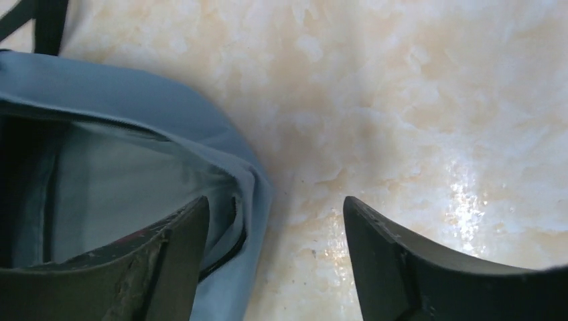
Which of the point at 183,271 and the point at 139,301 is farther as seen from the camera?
the point at 183,271

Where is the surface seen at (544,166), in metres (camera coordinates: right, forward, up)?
(0.164, 0.180, -0.003)

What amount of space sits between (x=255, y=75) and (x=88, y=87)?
0.12 m

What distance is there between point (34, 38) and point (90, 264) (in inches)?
15.62

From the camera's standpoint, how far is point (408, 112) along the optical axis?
206 millimetres

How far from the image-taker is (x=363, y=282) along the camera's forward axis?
0.378 ft

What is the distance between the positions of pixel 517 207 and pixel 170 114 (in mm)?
247

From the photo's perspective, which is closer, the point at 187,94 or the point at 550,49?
the point at 550,49

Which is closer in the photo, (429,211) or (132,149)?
(429,211)

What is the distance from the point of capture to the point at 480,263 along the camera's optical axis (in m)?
0.07

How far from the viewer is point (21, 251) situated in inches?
10.83

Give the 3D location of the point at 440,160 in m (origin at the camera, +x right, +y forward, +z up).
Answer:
(0.109, 0.200, 0.002)

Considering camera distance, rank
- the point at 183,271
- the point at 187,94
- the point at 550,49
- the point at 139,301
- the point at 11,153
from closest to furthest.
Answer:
1. the point at 139,301
2. the point at 183,271
3. the point at 550,49
4. the point at 187,94
5. the point at 11,153

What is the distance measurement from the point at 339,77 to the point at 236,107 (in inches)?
3.63

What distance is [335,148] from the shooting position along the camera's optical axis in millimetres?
226

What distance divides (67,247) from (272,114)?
237 millimetres

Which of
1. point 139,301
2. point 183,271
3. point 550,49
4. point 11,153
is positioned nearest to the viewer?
point 139,301

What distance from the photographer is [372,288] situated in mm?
104

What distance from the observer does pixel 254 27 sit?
24.6 centimetres

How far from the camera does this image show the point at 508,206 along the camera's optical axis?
187mm

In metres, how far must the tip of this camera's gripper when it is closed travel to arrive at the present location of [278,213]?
0.10

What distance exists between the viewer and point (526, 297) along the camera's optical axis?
0.144 feet

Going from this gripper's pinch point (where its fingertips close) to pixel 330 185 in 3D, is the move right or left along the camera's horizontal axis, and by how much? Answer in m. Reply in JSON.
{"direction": "right", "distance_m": 0.040}

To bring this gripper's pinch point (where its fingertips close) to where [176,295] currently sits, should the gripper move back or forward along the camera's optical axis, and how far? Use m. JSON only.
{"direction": "back", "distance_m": 0.048}

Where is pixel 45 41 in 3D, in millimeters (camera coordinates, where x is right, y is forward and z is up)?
(-275, 330, 139)

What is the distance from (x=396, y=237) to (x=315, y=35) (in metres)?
0.18

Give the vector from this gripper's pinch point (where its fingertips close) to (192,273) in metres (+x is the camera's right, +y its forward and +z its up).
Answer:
(-0.034, -0.029, -0.026)
